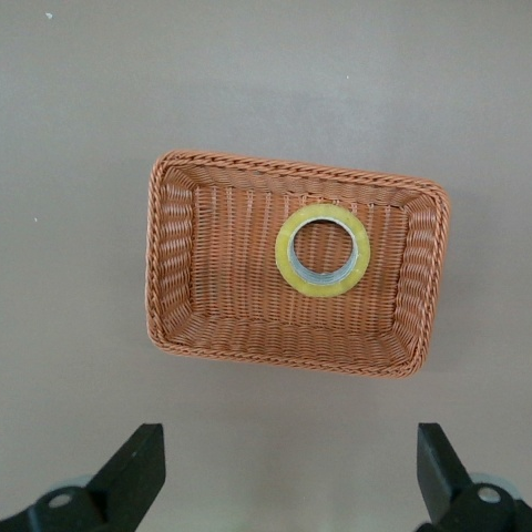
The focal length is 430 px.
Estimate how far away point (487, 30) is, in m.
0.506
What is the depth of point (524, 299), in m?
0.575
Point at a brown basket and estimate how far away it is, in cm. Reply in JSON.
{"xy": [221, 302], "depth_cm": 57.0}
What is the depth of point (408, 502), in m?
0.638
